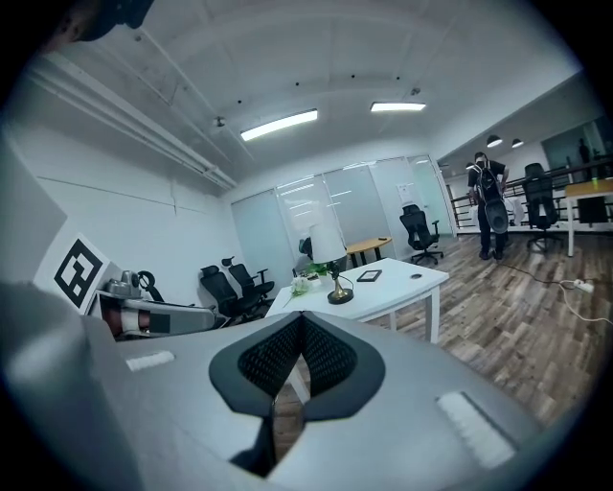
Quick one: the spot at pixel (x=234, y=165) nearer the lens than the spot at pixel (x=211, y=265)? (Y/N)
N.
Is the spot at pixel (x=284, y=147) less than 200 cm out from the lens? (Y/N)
N.
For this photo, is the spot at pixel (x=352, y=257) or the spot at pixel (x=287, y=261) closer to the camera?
The spot at pixel (x=352, y=257).
